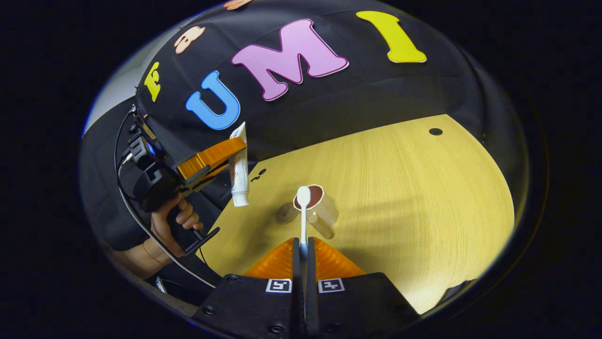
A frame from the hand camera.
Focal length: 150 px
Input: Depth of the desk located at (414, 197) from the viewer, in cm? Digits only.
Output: 26.2
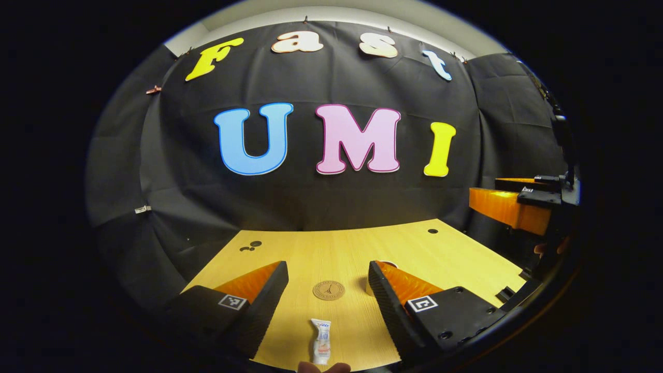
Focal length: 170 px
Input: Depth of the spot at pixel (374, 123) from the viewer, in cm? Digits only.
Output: 62.8
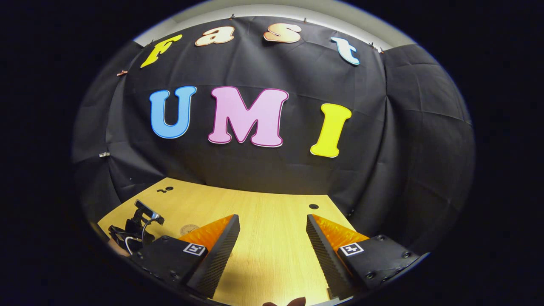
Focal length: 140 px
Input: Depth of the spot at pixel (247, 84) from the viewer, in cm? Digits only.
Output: 54.6
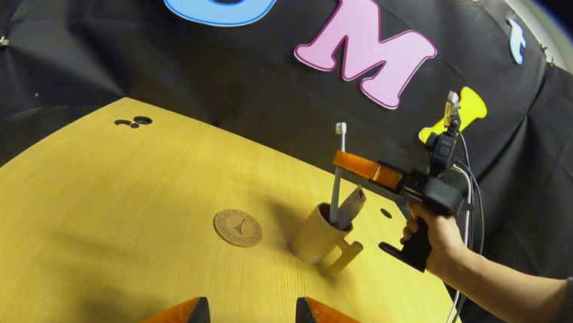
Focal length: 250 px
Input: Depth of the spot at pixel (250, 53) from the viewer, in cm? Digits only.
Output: 58.0
